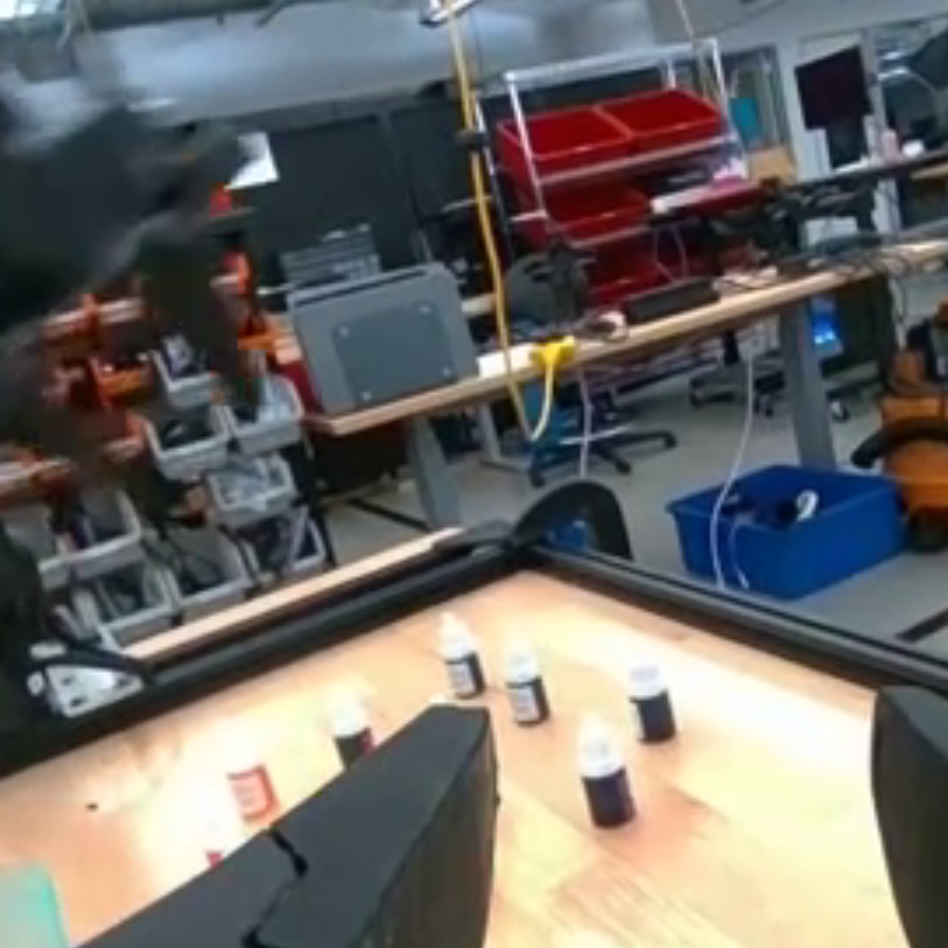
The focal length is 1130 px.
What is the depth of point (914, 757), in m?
0.094
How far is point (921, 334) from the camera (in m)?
2.953
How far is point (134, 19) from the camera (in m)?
4.724
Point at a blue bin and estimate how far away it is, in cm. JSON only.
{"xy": [795, 561], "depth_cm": 282.5}
